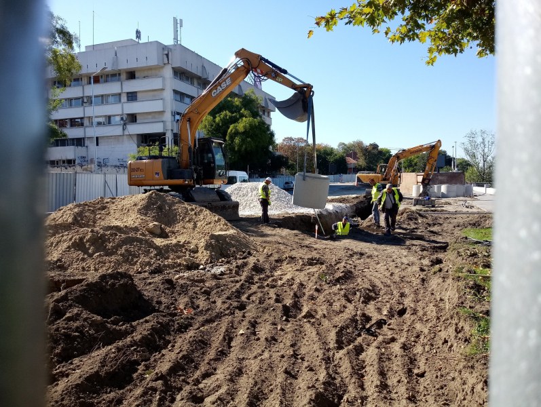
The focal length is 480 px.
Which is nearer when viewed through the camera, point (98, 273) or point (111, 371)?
point (111, 371)

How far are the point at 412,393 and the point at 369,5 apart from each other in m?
5.05

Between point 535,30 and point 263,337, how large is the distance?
5.23m

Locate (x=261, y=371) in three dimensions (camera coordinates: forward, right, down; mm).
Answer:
(4578, -85, 1612)

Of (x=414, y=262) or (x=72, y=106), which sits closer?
(x=414, y=262)

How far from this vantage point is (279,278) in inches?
339

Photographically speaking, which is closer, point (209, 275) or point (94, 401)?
point (94, 401)

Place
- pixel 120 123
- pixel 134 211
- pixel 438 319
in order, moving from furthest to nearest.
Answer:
pixel 120 123
pixel 134 211
pixel 438 319

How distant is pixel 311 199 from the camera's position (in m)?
9.27

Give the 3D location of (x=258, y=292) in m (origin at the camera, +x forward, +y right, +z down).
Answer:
(7.50, -0.19, 1.40)

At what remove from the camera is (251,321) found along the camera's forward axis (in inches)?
239

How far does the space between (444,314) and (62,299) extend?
4.74 meters

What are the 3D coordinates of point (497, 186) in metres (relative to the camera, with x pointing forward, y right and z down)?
(0.65, 0.31, -0.02)

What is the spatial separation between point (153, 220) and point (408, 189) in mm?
31382

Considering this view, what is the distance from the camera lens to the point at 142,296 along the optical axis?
6527 mm

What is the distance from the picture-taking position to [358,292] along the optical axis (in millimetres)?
7613

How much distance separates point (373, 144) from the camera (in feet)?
261

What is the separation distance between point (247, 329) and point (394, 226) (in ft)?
40.1

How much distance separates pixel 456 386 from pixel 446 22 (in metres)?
5.05

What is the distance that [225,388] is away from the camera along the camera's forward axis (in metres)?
4.19

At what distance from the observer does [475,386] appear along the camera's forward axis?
3932 mm

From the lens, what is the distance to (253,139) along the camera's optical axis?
46.0 metres

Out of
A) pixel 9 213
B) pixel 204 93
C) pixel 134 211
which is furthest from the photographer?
pixel 204 93
